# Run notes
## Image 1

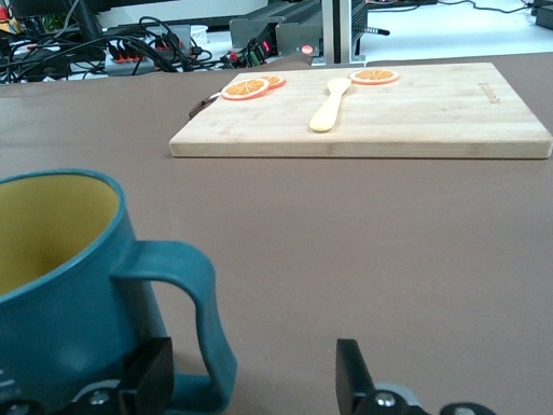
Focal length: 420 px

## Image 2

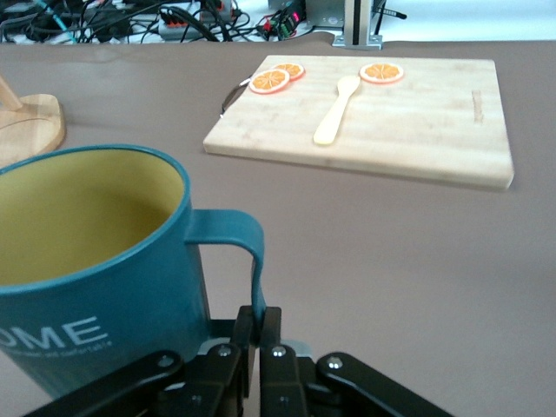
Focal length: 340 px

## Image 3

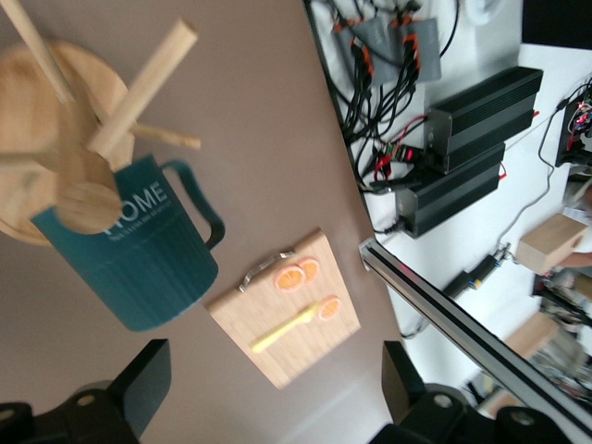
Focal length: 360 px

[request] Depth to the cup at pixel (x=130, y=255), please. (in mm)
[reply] 212 mm
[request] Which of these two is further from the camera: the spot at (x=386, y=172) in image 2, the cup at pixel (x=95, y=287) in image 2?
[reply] The spot at (x=386, y=172) in image 2
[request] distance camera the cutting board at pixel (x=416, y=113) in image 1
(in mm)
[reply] 395 mm
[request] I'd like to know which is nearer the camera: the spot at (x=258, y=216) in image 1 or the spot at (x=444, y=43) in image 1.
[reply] The spot at (x=258, y=216) in image 1
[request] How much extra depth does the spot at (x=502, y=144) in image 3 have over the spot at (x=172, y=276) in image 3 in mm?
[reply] 492 mm
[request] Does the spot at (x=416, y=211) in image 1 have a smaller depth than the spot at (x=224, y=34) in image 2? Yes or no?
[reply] Yes
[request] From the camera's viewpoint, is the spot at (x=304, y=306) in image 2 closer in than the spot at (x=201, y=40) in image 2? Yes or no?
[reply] Yes
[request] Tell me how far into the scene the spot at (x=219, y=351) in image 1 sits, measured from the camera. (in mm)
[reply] 150 mm
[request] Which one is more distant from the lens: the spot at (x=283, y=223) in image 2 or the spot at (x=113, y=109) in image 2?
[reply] The spot at (x=113, y=109) in image 2
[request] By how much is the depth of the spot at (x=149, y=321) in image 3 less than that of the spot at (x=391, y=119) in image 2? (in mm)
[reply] 161 mm
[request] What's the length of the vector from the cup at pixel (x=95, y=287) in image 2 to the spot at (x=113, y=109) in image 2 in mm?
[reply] 503 mm
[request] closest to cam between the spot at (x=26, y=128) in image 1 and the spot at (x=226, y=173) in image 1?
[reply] The spot at (x=226, y=173) in image 1
